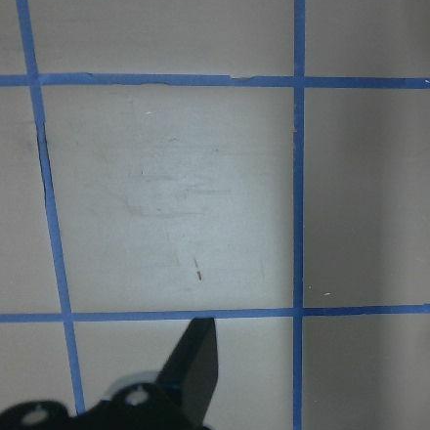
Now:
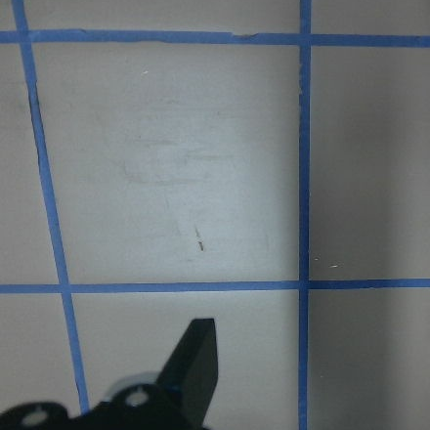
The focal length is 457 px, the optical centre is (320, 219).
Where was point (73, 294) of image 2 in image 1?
[75, 323]
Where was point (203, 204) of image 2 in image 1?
[202, 236]
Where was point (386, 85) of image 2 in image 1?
[375, 123]
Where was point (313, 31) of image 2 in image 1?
[306, 74]
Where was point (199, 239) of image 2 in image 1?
[198, 269]
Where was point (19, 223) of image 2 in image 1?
[24, 254]
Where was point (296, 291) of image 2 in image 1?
[290, 318]
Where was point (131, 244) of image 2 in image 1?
[132, 274]
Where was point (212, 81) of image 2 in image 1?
[211, 120]
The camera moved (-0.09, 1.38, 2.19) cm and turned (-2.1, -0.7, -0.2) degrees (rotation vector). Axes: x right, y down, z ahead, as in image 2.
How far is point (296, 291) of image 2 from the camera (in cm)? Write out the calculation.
Match in image 1: (290, 318)
Lens distortion: small
Without the rotation = (290, 318) rotated by (2.1, 0.7, 0.2) degrees = (295, 300)
Disparity in y = 300 − 291 = 9 px, too small to triangulate
Depth ≈ 47.0 cm
